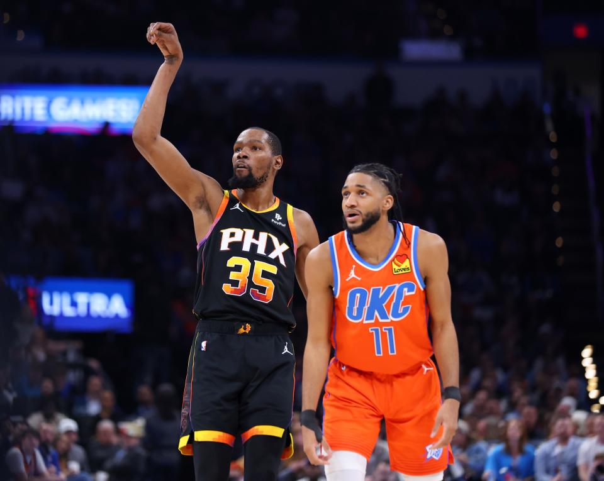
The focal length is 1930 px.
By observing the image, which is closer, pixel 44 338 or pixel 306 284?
pixel 306 284

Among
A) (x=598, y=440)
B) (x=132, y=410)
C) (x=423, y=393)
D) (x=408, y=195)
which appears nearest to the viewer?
(x=423, y=393)

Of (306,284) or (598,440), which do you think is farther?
(598,440)

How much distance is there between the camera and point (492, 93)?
118 ft

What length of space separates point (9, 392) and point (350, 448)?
3.45 metres

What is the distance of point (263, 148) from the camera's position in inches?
421

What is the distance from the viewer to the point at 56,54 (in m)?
35.6

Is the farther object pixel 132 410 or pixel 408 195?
pixel 408 195

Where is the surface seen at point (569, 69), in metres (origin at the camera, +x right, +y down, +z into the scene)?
(6.49, -4.16, 46.91)

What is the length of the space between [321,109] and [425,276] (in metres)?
24.8

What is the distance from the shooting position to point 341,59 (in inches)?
1454

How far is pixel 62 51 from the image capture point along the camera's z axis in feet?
117

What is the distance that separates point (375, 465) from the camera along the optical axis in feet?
61.6

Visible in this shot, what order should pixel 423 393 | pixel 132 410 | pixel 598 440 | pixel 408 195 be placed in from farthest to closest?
pixel 408 195 → pixel 132 410 → pixel 598 440 → pixel 423 393

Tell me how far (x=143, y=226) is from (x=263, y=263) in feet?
68.8

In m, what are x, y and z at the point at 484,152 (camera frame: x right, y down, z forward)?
(3.26, -1.57, 34.47)

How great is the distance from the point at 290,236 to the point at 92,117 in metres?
23.4

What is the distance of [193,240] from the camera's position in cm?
3077

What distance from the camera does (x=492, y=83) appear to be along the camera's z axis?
36781mm

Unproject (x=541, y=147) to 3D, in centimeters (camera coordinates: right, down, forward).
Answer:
(437, -170, 3525)

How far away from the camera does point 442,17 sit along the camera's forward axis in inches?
1580

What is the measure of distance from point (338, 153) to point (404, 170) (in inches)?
46.8

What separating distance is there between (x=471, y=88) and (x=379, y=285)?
27270mm
